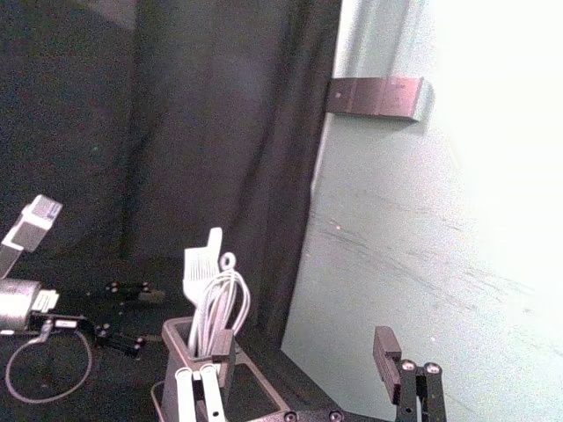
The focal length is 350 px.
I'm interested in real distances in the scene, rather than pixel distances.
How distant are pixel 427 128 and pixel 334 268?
1.438 feet

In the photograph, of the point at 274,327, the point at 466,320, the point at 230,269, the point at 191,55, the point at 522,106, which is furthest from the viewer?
the point at 274,327

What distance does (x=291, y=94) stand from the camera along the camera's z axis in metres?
0.946

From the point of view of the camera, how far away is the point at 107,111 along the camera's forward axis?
0.777 metres

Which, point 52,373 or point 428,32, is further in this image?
point 428,32

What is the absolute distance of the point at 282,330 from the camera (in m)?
1.144

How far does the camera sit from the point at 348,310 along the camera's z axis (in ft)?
3.061

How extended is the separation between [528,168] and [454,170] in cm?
13.2

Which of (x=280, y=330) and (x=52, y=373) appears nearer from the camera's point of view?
(x=52, y=373)

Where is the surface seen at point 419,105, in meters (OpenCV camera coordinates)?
(0.304, -0.234, 0.760)

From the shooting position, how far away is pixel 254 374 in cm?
32.1

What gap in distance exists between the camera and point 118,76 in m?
0.767

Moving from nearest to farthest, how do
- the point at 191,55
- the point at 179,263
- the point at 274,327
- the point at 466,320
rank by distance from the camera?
the point at 466,320 → the point at 191,55 → the point at 179,263 → the point at 274,327

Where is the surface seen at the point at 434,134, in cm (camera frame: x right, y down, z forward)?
(33.5, -17.1, 75.4)

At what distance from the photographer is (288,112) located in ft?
3.139

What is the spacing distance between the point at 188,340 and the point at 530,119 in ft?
2.202

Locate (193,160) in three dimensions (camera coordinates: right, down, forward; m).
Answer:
(-0.232, -0.136, 0.912)

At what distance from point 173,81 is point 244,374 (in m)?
0.725

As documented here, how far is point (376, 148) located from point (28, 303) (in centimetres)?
76.0

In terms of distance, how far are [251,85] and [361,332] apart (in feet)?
2.327

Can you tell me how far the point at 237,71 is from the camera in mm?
887

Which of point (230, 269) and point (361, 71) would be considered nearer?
point (230, 269)

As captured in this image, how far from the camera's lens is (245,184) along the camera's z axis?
3.297ft
